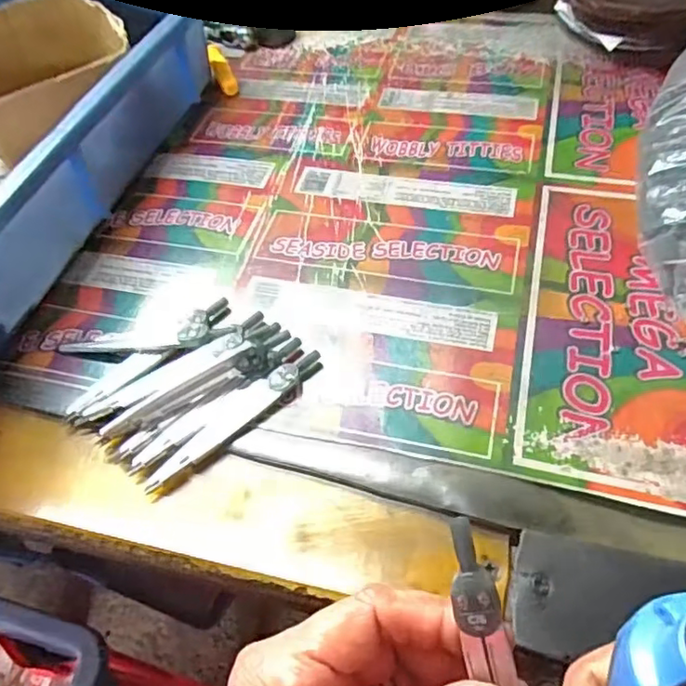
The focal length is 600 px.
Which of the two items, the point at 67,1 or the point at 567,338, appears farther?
the point at 67,1

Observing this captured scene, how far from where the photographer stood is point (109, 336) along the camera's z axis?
35.9cm

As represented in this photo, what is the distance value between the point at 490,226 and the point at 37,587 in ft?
2.883

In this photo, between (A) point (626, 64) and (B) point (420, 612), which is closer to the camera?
(B) point (420, 612)

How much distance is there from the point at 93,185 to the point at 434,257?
0.757ft

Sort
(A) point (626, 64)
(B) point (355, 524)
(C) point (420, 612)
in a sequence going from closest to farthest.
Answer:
(C) point (420, 612), (B) point (355, 524), (A) point (626, 64)

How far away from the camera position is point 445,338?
1.118 feet

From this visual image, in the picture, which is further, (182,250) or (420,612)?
(182,250)

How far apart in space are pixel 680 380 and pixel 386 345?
156mm

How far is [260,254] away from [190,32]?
20.2 cm

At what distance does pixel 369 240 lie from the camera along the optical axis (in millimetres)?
396

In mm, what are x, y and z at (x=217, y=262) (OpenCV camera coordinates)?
(-83, -53, 395)

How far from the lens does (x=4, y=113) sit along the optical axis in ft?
1.308

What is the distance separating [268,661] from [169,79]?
413 mm

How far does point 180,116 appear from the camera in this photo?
1.566 ft

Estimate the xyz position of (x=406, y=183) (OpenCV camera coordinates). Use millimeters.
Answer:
(45, -114, 425)

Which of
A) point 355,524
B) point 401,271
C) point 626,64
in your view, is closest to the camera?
point 355,524

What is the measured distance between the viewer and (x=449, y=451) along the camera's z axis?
0.973 ft

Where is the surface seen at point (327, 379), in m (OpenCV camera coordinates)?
(-0.009, 0.020, 0.332)

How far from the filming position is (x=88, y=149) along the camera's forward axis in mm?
379

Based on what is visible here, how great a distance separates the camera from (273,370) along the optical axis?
325mm

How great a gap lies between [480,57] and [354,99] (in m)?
0.123

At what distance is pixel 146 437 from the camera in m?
0.310
